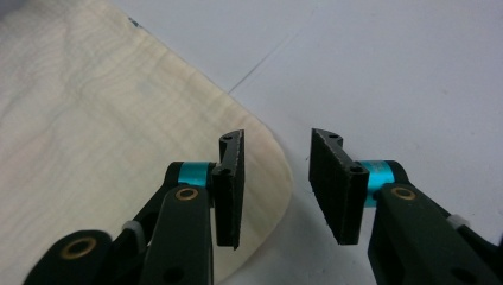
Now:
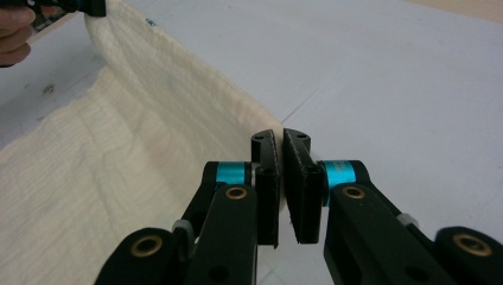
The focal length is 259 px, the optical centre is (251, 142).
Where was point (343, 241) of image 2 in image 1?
on the gripper
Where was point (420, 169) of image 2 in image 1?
[429, 146]
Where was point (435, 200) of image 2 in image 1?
[452, 190]
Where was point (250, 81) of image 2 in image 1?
[196, 29]
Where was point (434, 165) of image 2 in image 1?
[448, 140]
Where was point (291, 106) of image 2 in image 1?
[250, 62]
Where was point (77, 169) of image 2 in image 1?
out of view
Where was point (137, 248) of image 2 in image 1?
on the gripper
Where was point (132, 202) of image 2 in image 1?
[25, 207]
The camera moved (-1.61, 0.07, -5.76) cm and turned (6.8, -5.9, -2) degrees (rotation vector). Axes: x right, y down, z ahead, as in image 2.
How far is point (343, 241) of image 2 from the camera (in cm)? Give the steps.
Match in image 1: it moves with the camera, so can't triangulate
Estimated depth: about 6.5 cm
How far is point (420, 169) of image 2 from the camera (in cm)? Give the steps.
Match in image 1: (429, 146)
Lens distortion: small
With the camera's turn undone = (429, 146) rotated by (-6.8, 5.9, 2) degrees = (473, 186)
Disparity in x = 473 - 420 = 53 px
Pixels from centre = 473 - 251 = 222 px
Depth = (focal length * move right - pixels from centre * move ahead) / disparity = (259 * (-1.61) - 222 * (-5.76)) / 53 = (-416.99 - (-1278.72)) / 53 = 861.73 / 53 = 16.3 cm
